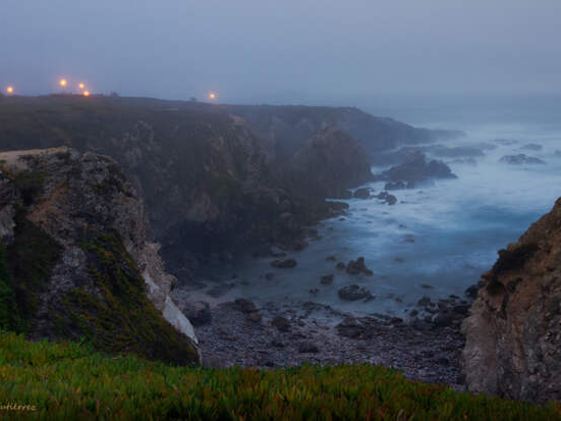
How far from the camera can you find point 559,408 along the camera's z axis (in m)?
4.98

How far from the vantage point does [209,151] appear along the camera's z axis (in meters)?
59.8

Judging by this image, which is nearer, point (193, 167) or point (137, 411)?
point (137, 411)

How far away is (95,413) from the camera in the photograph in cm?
328

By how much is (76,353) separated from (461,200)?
80.8m

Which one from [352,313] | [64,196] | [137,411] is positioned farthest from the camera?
[352,313]

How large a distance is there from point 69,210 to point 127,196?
3.30 m

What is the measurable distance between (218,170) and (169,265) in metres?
19.4

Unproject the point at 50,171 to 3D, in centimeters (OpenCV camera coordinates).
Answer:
(-1031, -174, 1720)

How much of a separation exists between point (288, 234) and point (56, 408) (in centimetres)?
4791

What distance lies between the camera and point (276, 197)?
56623 millimetres

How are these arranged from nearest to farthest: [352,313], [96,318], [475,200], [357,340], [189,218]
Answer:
[96,318], [357,340], [352,313], [189,218], [475,200]

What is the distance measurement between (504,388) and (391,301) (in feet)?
63.3

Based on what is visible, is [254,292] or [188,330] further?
[254,292]

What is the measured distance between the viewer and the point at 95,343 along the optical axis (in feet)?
39.9

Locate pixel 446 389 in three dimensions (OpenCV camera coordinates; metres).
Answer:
(2.10, 2.27, 4.94)

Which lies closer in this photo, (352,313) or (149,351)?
(149,351)

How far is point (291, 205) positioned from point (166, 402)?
175ft

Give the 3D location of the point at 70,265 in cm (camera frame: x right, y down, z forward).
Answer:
(-801, 210, 1467)

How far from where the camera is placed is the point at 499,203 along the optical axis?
76.2 meters

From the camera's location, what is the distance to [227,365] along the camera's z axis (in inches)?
911

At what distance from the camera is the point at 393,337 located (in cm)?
2791

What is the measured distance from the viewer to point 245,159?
63534mm
